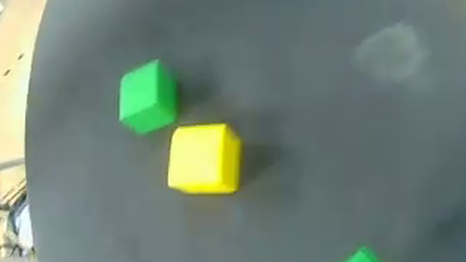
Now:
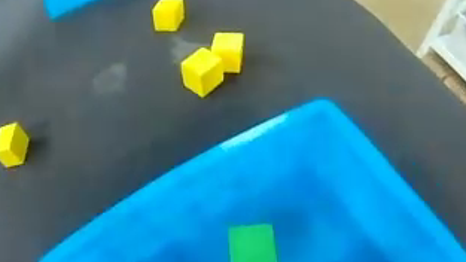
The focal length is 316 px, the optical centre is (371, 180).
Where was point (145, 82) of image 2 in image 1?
[456, 73]
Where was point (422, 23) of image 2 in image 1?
out of view
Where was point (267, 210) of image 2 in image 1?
out of view
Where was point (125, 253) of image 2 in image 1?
out of view
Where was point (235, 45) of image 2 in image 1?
out of view
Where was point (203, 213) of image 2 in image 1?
out of view
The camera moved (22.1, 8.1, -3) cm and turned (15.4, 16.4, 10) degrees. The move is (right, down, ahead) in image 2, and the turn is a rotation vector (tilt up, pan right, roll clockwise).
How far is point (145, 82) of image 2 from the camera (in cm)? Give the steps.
Match in image 1: (456, 73)
Lens distortion: too large to triangulate
Depth by eye: about 25.2 cm
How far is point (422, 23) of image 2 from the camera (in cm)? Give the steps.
Match in image 1: out of view, so can't triangulate
Depth by eye: about 179.2 cm
